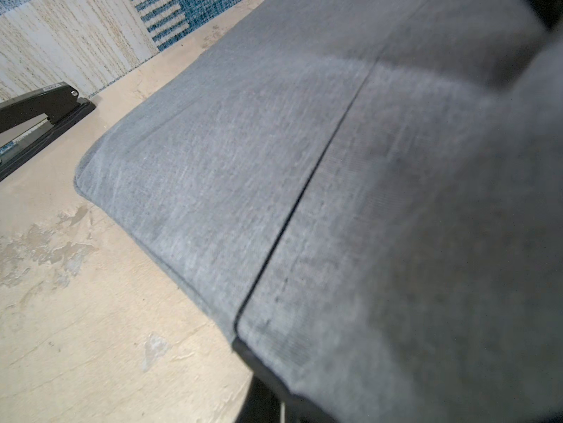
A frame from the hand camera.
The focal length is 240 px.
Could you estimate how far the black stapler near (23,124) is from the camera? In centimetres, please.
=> About 29.3 cm
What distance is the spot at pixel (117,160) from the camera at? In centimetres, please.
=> About 16.1 cm
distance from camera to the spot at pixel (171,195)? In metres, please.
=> About 0.123 m
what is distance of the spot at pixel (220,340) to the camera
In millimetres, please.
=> About 135 mm
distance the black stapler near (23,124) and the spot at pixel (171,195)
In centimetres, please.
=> About 32.5 cm
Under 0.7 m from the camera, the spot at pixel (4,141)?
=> Yes
